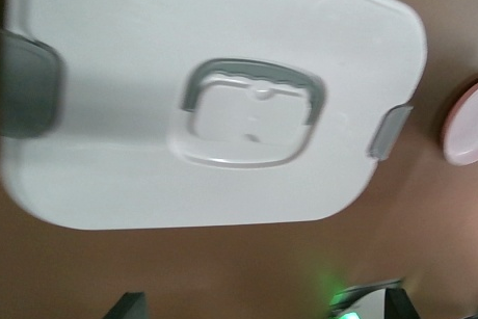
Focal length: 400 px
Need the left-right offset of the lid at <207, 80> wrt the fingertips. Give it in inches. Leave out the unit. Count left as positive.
2.1

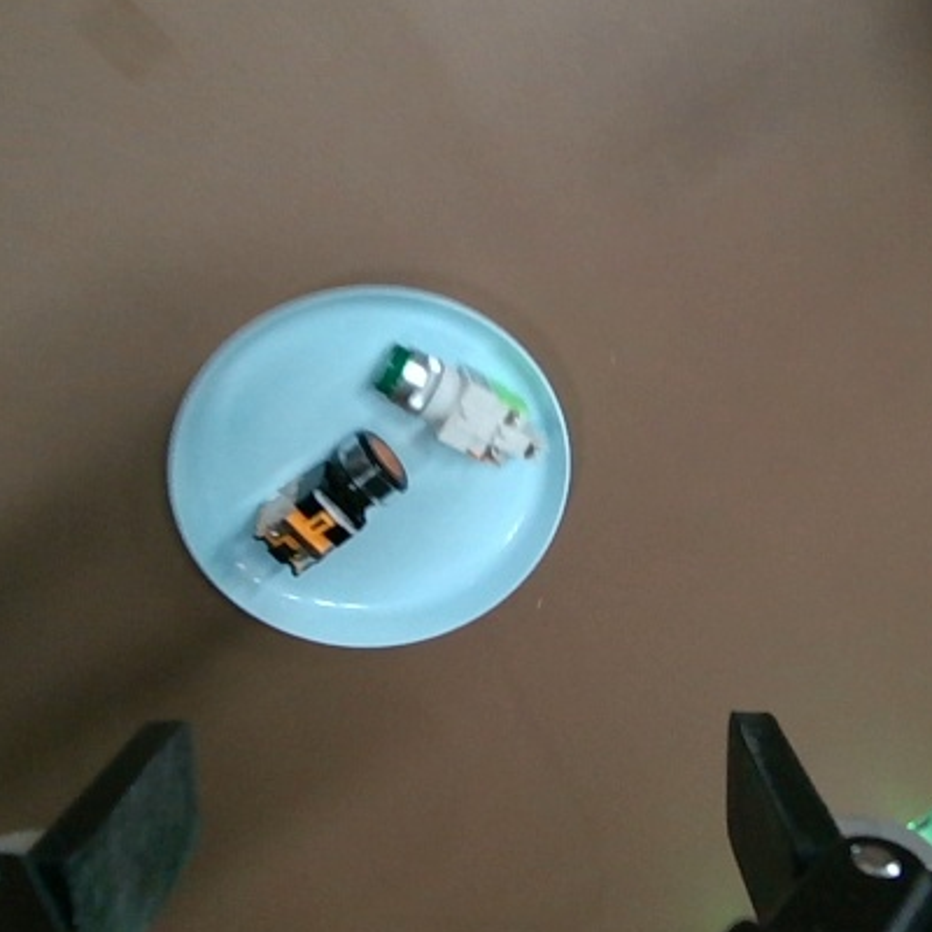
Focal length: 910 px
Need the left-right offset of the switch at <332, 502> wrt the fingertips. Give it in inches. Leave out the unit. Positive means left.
3.0

